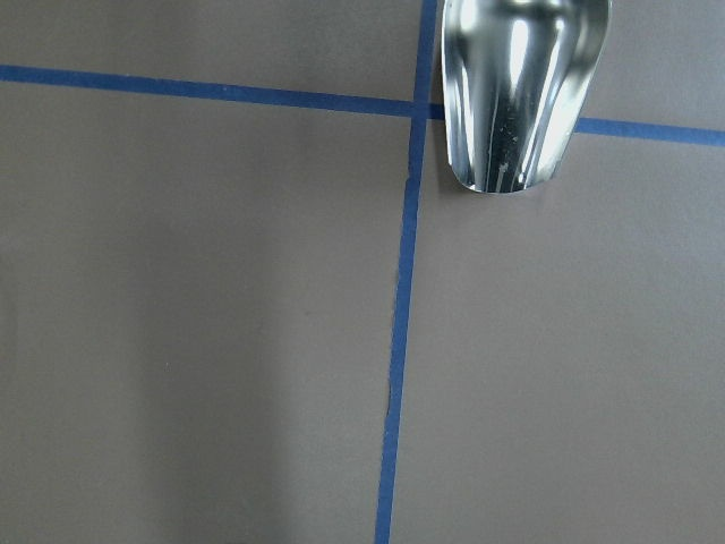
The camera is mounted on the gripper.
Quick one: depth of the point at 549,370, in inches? 14.0
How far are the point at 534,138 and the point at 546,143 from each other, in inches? 0.3
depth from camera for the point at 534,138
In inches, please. 12.8
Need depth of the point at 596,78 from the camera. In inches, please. 13.6
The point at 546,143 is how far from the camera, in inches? 12.8
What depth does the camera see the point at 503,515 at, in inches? 14.2
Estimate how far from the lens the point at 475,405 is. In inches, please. 14.0
